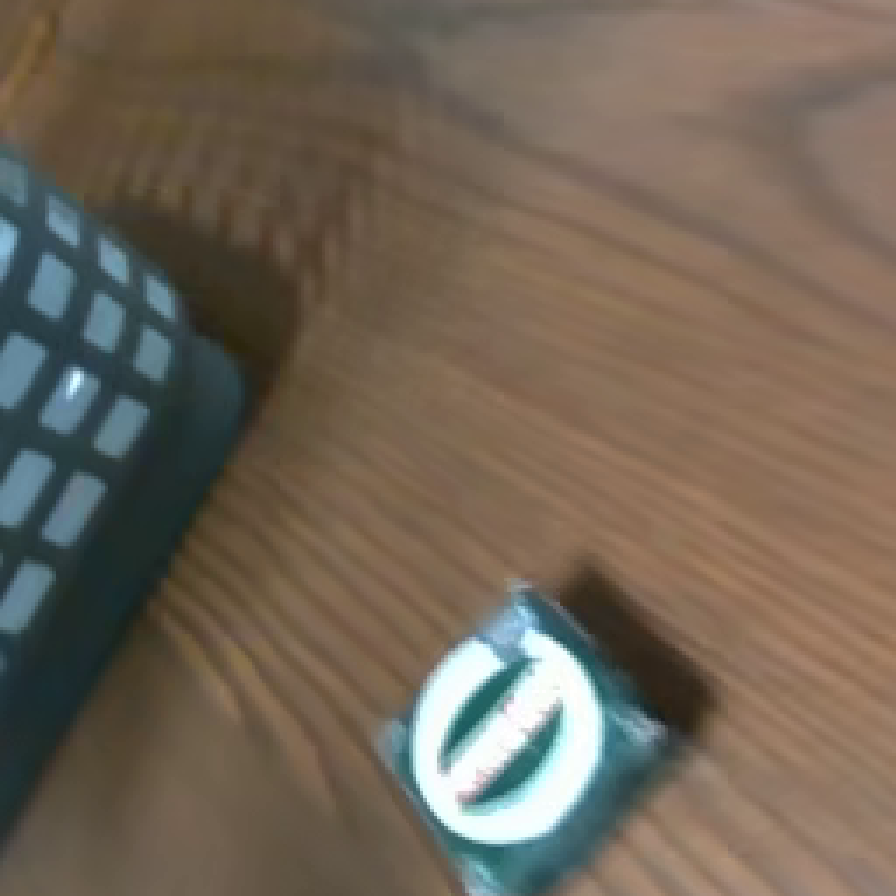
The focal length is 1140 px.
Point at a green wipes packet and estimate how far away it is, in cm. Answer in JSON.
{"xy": [523, 747], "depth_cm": 29.2}
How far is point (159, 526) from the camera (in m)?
0.425
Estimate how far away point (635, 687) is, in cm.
29.1
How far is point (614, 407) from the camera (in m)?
0.340
